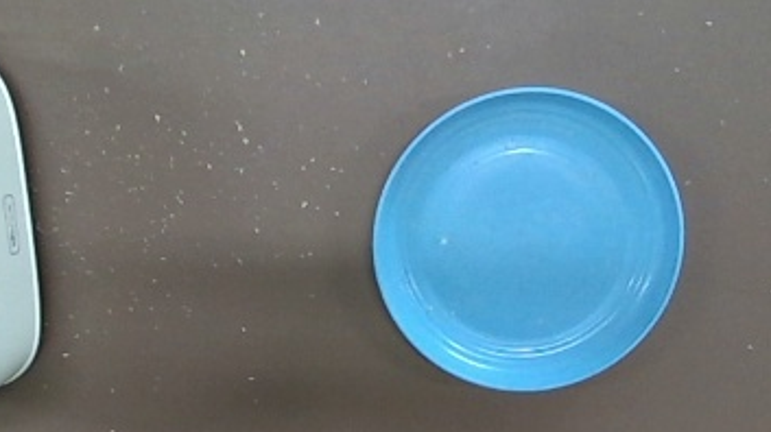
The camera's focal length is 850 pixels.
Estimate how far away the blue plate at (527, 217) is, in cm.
54.4
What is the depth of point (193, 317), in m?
0.58
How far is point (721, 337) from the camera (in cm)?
57.8
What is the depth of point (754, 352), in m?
0.58
